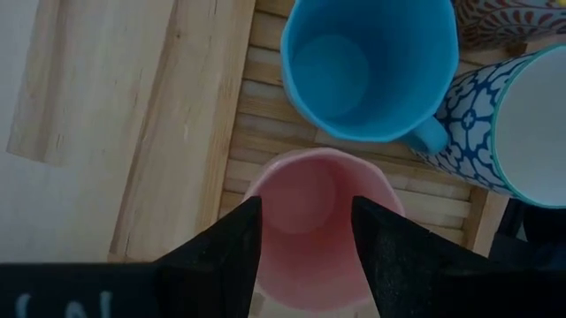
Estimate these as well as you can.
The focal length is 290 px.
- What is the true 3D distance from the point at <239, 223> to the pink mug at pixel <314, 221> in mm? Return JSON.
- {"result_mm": 149}
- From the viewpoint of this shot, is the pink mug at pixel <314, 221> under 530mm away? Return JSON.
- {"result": true}
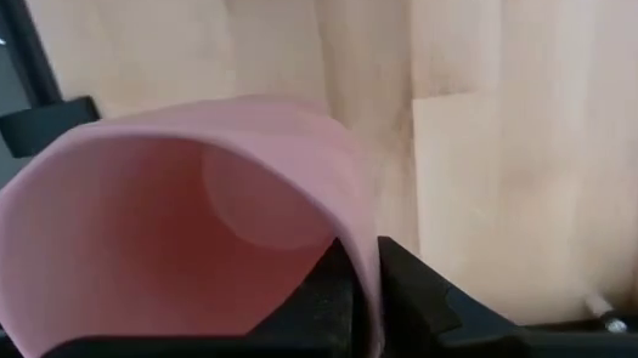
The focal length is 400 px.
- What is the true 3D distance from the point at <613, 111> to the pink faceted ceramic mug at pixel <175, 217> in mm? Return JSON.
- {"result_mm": 223}
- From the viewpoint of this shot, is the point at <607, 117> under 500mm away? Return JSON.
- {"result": true}
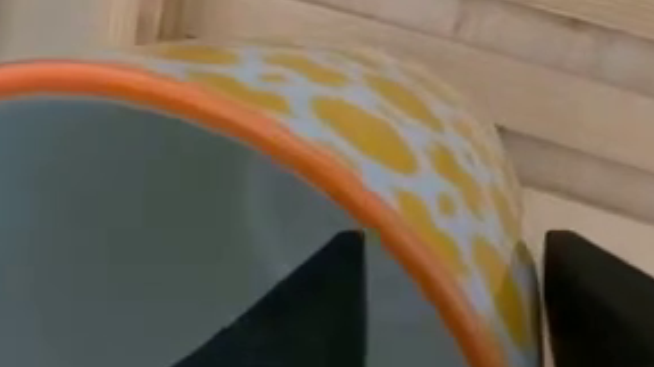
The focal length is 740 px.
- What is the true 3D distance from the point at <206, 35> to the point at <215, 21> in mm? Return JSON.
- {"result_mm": 4}
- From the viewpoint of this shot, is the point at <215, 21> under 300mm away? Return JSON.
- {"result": true}
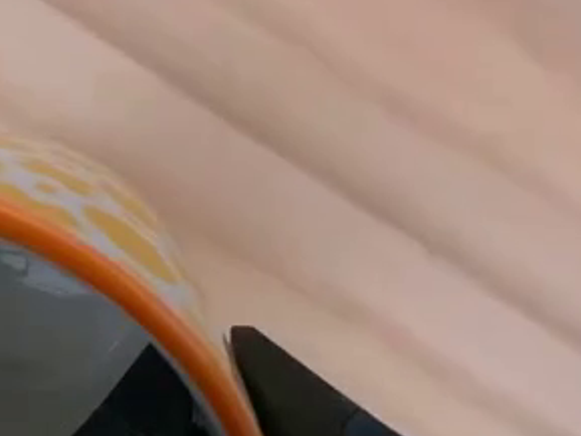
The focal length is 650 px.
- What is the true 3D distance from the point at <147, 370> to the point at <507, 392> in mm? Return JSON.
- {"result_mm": 154}
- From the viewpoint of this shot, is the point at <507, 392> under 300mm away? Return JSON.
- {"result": true}
